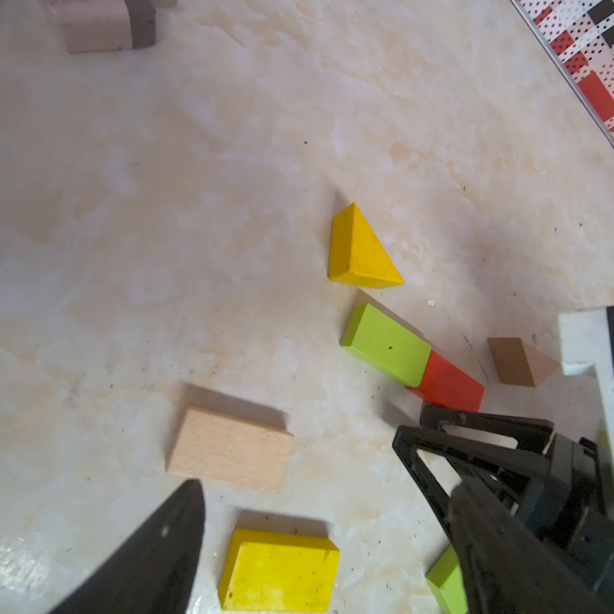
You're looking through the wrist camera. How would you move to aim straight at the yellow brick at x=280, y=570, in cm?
2.5 cm left and 11.1 cm down

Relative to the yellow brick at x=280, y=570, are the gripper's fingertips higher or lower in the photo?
higher

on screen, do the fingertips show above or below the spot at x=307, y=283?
below

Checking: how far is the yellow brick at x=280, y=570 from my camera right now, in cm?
18.2 cm

